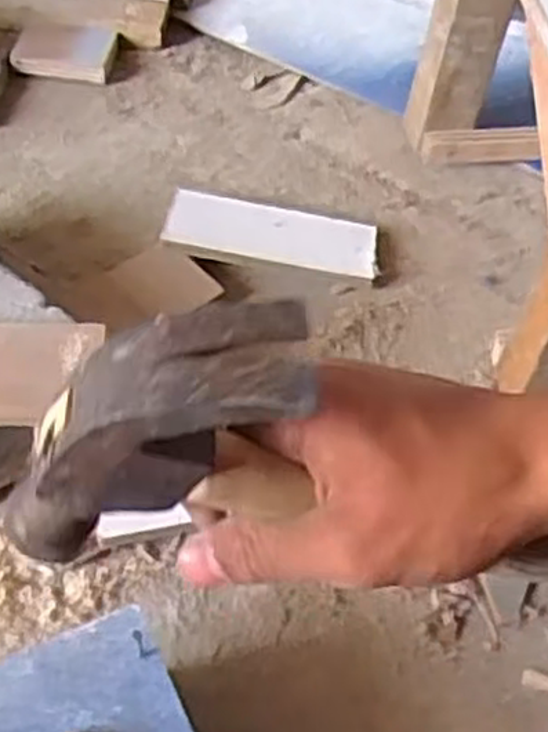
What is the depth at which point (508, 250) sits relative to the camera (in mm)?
693

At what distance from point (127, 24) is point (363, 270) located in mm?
308

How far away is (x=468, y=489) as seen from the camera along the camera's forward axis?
295 millimetres

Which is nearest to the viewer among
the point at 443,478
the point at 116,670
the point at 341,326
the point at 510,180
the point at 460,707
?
the point at 443,478

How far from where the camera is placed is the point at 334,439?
29.8 cm

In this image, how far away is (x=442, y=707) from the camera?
0.508 meters

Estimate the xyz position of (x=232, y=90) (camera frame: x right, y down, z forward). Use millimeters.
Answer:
(-34, -225, 775)

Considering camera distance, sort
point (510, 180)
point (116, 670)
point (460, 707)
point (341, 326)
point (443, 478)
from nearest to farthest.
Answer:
point (443, 478) < point (116, 670) < point (460, 707) < point (341, 326) < point (510, 180)

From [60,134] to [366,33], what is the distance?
27.4 cm

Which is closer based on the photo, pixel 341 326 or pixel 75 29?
pixel 341 326

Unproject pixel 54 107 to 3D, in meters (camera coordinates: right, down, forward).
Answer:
(-0.172, -0.203, 0.741)

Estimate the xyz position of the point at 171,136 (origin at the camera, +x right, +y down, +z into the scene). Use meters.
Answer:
(-0.079, -0.179, 0.739)

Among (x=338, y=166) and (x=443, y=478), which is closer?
(x=443, y=478)

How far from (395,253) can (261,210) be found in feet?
0.323

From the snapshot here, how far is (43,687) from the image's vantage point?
0.422 m

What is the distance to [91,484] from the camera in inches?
11.42

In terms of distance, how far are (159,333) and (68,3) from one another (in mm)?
608

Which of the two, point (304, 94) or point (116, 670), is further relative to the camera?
point (304, 94)

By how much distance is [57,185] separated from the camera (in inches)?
27.49

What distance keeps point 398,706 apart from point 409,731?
0.012 m

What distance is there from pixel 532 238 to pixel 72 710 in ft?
1.513

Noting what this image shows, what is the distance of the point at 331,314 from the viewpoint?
2.115 feet

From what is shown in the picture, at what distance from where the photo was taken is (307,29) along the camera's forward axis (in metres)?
0.807
